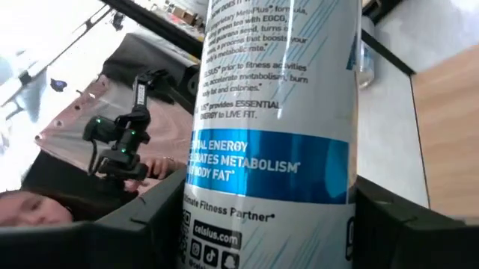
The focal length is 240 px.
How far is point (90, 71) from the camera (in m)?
2.743
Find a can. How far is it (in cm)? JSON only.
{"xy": [277, 112], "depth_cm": 6.4}
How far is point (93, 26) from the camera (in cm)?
294.4
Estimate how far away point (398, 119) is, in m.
0.384
